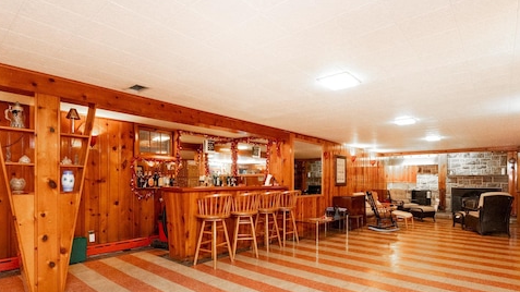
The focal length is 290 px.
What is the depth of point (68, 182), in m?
3.504
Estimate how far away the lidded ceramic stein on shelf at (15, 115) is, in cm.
337.7
